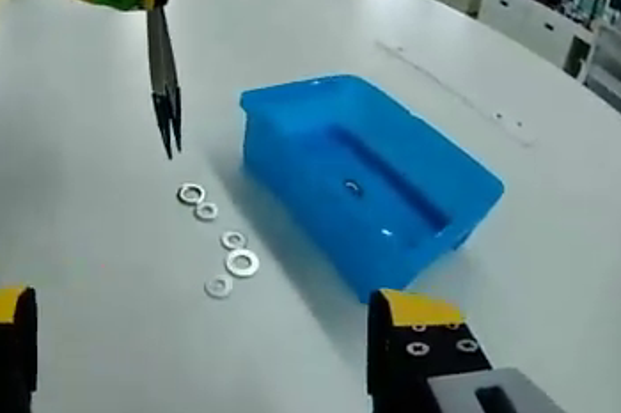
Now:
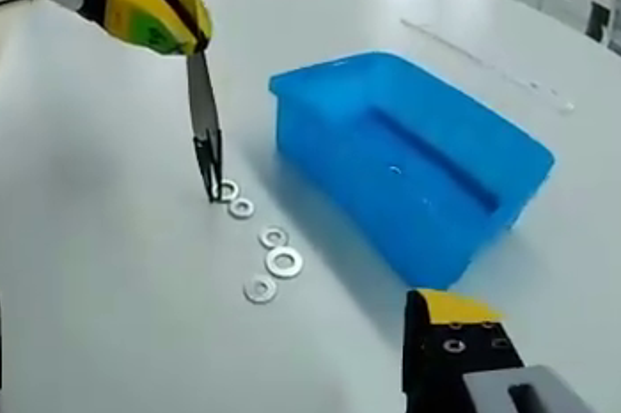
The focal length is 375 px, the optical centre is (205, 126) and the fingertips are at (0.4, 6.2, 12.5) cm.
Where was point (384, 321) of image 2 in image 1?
[333, 325]
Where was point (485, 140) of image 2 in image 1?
[439, 166]
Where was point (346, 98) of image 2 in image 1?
[313, 117]
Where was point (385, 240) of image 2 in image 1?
[337, 250]
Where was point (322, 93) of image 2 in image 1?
[290, 110]
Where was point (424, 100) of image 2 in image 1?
[386, 123]
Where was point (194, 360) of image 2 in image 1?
[155, 346]
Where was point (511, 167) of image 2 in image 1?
[463, 192]
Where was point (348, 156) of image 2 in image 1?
[308, 171]
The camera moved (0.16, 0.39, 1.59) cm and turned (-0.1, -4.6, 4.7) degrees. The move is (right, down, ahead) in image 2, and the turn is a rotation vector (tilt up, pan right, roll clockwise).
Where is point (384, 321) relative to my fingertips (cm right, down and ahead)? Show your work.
In image 1: (333, 325)
Lens distortion: too large to triangulate
Estimated depth ≈ 14.8 cm
Right of the camera ≈ 8.6 cm
Down from the camera ≈ 9.4 cm
Offset = (right, down, depth) - fingertips = (8.6, 9.4, 14.8) - (0.4, 6.2, 12.5) = (8.2, 3.2, 2.3) cm
Between the fingers? no
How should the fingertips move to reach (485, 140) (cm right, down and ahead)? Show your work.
In image 1: (439, 166)
Lens distortion: too large to triangulate
Estimated depth ≈ 20.3 cm
Right of the camera ≈ 19.0 cm
Down from the camera ≈ 1.0 cm
Offset = (right, down, depth) - fingertips = (19.0, 1.0, 20.3) - (0.4, 6.2, 12.5) = (18.6, -5.2, 7.8) cm
Between the fingers? no
